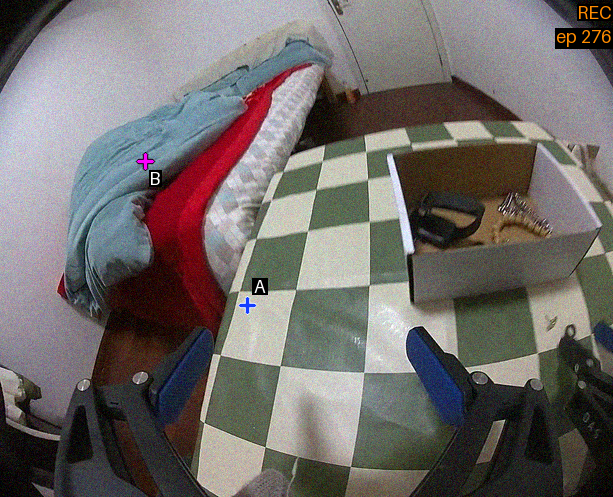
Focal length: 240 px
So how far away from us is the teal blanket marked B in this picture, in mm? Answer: 467
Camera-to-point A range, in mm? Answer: 249
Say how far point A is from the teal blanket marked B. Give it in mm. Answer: 519
